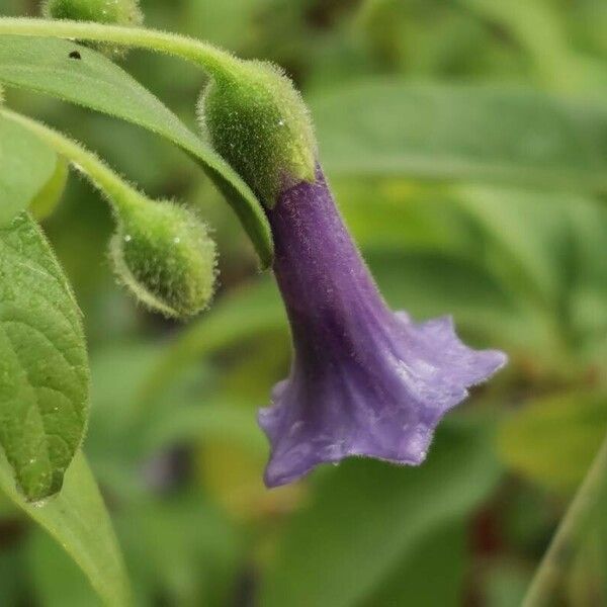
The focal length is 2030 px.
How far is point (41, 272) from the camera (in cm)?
16.3
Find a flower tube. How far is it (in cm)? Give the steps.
Position in the image: (331, 301)
Edges: (243, 65), (398, 462)
Span in the image = √((398 − 243)² + (462 − 65)²) = 426 px
Actual span ≈ 4.0 cm
Distance = focal length × actual span / span in the image = 2030 × 4.0 / 426 = 19.1 cm
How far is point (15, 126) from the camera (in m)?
0.16
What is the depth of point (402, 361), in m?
0.20
